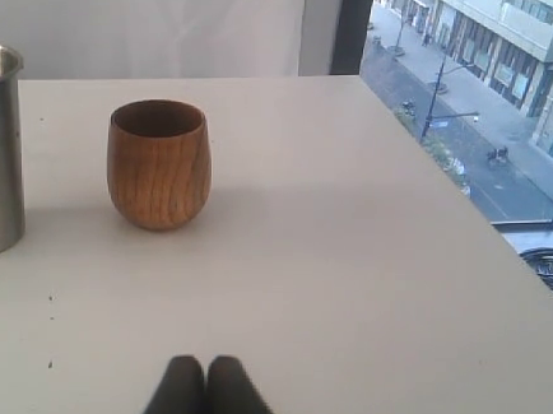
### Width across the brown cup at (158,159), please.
Best guess: 7.6 cm.

